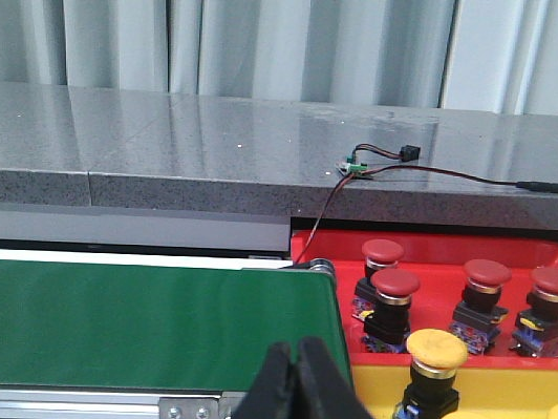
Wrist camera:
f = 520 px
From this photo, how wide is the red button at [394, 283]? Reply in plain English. The true width of the red button at [394, 283] is 3.6 cm.
